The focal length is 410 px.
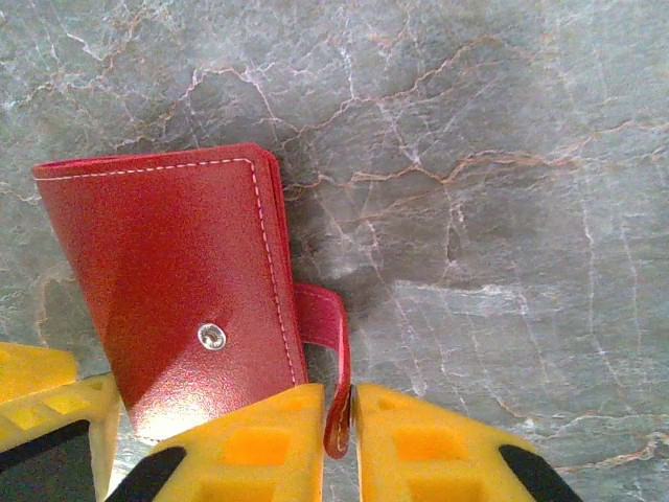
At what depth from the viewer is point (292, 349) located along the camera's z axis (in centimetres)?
12.0

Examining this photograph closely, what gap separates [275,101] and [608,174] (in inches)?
3.33

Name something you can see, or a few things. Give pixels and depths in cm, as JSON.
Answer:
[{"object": "card holder", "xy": [158, 263], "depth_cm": 11.5}]

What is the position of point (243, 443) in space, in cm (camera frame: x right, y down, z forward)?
(-1.7, 3.5, 7.2)

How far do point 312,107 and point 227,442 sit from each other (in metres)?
0.080

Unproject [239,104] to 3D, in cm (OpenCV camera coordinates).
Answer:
(-2.7, -3.9, 11.2)

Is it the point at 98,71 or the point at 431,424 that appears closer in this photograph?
the point at 431,424

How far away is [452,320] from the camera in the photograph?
0.120 metres

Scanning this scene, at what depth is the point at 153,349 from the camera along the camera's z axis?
5.16 inches

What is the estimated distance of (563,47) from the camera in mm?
88

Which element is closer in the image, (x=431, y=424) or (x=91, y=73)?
(x=431, y=424)

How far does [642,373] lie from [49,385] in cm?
20.2

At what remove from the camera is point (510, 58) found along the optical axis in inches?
3.60

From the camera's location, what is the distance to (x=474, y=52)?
93mm

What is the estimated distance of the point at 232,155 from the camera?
0.097 metres

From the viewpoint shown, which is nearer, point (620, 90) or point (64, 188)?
point (620, 90)

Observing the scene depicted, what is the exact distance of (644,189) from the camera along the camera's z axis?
0.311 feet

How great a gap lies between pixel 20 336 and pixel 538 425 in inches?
8.18
